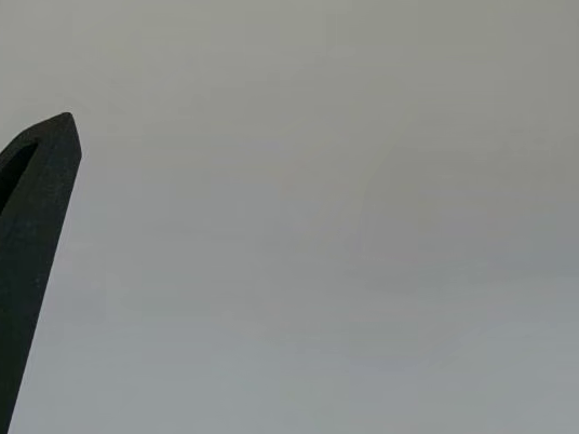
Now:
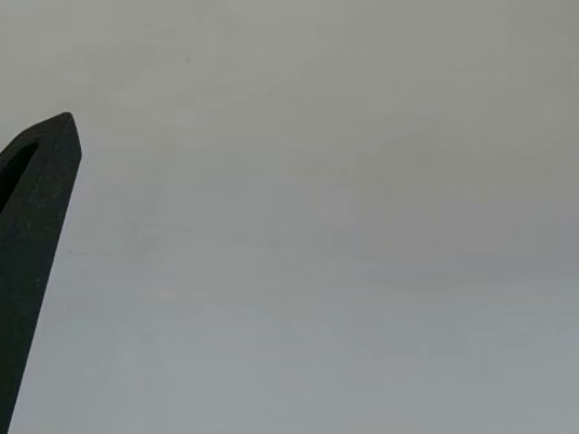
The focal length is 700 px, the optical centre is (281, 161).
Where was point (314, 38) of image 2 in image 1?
[314, 38]
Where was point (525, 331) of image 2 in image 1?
[524, 333]
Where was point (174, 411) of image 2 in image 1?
[173, 413]
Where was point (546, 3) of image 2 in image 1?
[546, 3]
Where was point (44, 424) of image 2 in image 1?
[43, 425]
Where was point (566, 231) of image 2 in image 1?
[566, 232]
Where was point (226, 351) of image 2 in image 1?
[225, 352]
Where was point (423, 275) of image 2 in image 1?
[423, 276]
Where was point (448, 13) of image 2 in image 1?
[448, 13]
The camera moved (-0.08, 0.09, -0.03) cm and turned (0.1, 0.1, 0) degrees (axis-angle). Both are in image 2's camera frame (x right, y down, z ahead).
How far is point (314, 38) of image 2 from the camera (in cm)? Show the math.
In image 1: (314, 38)
Lens distortion: small
Without the rotation = (314, 38) rotated by (-0.1, -0.1, 0) degrees = (313, 39)
Shift in x = 313 − 314 = -1 px, too small to triangulate
Estimated depth ≈ 55.7 cm
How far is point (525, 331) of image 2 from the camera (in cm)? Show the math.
In image 1: (524, 333)
Lens distortion: small
Without the rotation = (524, 333) rotated by (-0.1, -0.1, 0) degrees = (523, 334)
Shift in y = 334 − 331 = 3 px, too small to triangulate
Estimated depth ≈ 35.0 cm
